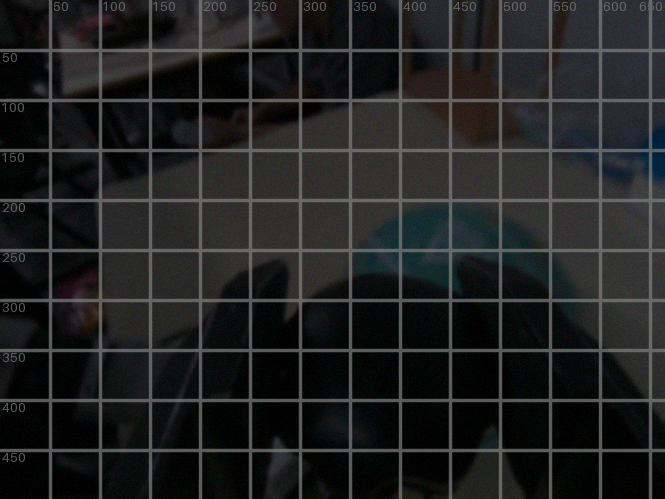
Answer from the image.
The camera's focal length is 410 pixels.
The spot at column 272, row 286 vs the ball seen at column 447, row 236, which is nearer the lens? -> The spot at column 272, row 286
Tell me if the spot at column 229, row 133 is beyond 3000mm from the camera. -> No
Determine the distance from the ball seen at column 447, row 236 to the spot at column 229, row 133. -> 1015mm
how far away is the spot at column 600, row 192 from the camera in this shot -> 539mm
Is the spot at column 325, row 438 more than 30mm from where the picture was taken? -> Yes
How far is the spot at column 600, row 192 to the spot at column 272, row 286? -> 594mm
